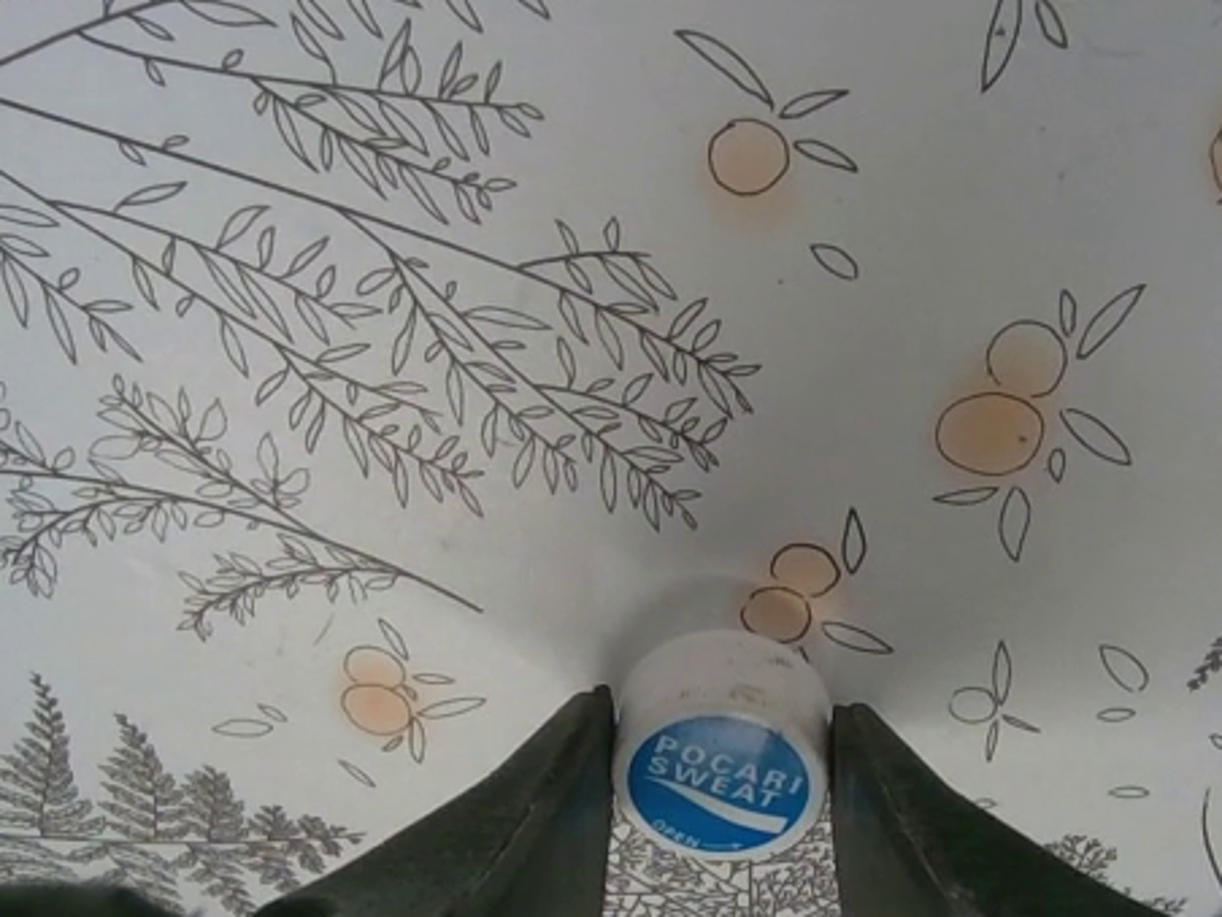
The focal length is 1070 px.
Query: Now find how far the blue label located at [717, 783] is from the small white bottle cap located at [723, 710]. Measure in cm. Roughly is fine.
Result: My estimate is 1 cm.
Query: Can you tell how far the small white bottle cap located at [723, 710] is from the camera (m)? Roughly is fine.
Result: 0.14 m, roughly.
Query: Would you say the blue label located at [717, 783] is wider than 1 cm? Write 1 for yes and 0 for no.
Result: 1
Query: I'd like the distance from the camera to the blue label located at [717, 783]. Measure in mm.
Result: It's roughly 140 mm from the lens.
